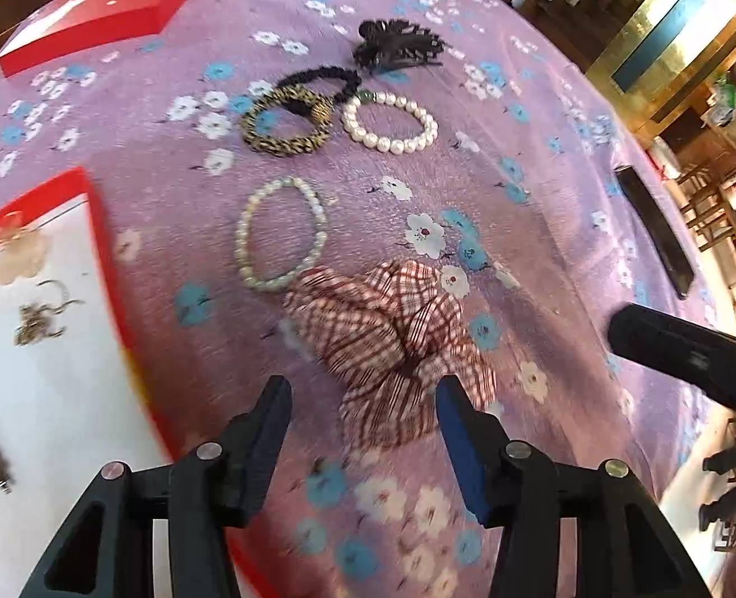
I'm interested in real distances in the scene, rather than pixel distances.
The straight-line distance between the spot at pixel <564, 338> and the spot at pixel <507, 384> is 2 in.
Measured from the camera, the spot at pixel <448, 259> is 8 in away.
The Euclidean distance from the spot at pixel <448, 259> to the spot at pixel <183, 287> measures 6 in.
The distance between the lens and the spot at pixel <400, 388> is 6 in.
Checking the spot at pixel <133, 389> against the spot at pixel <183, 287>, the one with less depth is the spot at pixel <133, 389>.
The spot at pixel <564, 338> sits 8 in from the camera.
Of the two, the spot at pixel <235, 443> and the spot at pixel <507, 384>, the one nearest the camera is the spot at pixel <235, 443>.
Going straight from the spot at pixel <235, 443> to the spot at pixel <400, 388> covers 3 in.
